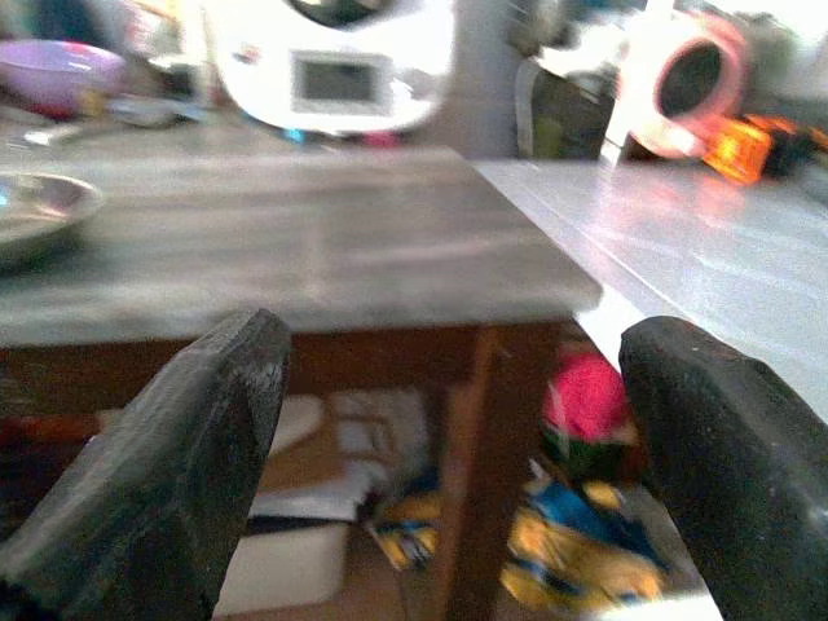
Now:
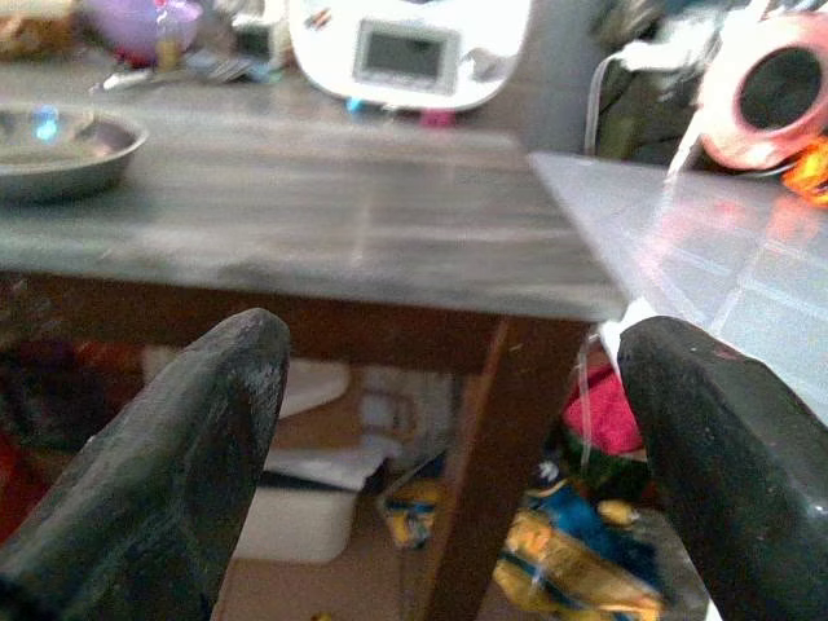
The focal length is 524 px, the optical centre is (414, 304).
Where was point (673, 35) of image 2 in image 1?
[586, 39]
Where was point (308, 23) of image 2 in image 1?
[237, 61]
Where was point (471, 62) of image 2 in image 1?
[404, 82]
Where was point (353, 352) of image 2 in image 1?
[339, 380]
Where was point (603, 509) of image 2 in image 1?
[591, 495]
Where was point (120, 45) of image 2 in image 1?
[37, 99]
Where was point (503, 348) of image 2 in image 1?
[489, 353]
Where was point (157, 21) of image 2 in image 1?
[72, 70]
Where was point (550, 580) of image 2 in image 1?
[553, 572]
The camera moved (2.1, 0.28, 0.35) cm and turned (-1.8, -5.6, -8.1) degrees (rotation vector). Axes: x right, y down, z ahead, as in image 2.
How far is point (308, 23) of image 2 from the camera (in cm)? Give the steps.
Match in image 1: (237, 61)
Lens distortion: small
Without the rotation = (237, 61) rotated by (1.8, 5.6, 8.1) degrees = (326, 28)
Disparity in x = 326 − 308 = 18 px
Pixels from centre = 326 − 414 = -88 px
Depth = (focal length × move right − pixels from centre × move ahead) ÷ disparity = (524 × 2.1 − (-88) × 0.35) ÷ 18 = (1100.4 − (-30.8)) ÷ 18 = 1131.2 ÷ 18 = 62.8 cm
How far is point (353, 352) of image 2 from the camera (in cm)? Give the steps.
Match in image 1: (339, 380)
Lens distortion: small
Without the rotation = (339, 380) rotated by (1.8, 5.6, 8.1) degrees = (382, 355)
Disparity in x = 382 − 353 = 29 px
Pixels from centre = 382 − 414 = -32 px
Depth = (focal length × move right − pixels from centre × move ahead) ÷ disparity = (524 × 2.1 − (-32) × 0.35) ÷ 29 = (1100.4 − (-11.2)) ÷ 29 = 1111.6 ÷ 29 = 38.3 cm
